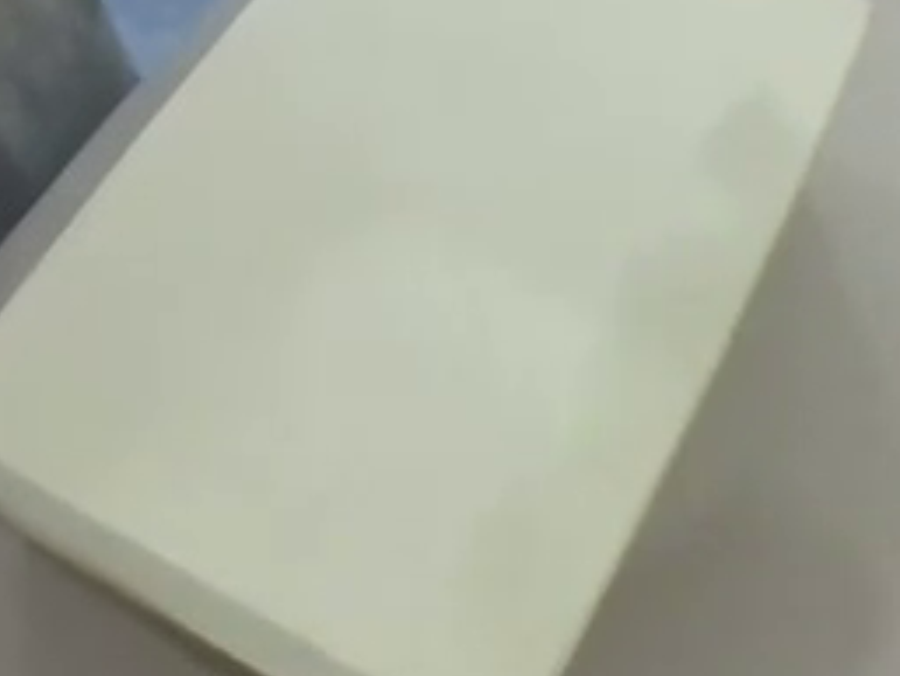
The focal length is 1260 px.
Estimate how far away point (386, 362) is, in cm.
40.0
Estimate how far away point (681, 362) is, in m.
0.400
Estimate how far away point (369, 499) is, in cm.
38.2
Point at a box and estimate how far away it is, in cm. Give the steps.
Position in the image: (414, 274)
Edges: (148, 122), (694, 409)
Span in pixels = √((694 − 148)² + (409 − 122)²) = 617 px
True span ≈ 21.4 cm
Depth = focal length × true span ÷ span in pixels = 1260 × 21.4 ÷ 617 = 43.7 cm
